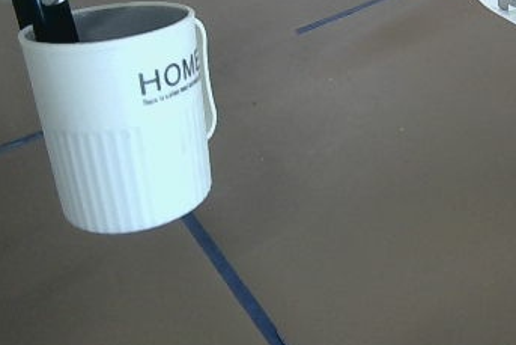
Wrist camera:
Is the breadth of the cup smaller than 20 cm? (yes/no)
Yes.
Depth reading at the cup, in cm?
Approximately 34.3 cm.
